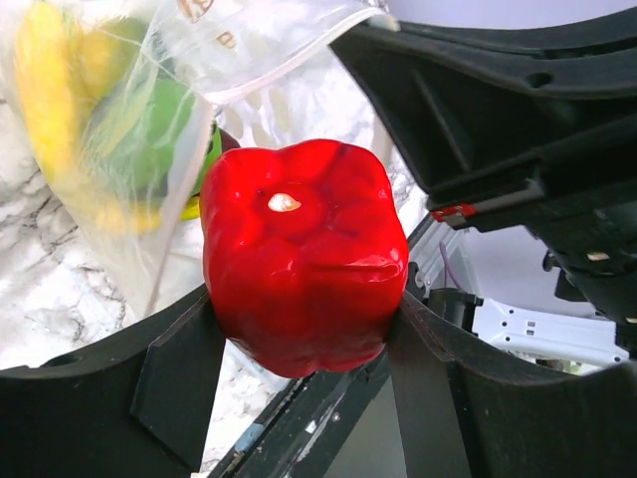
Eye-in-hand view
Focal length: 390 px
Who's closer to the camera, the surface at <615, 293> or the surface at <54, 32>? The surface at <615, 293>.
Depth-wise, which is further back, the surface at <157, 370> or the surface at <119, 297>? The surface at <119, 297>.
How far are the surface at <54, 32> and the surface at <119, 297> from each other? Approx. 20.2 cm.
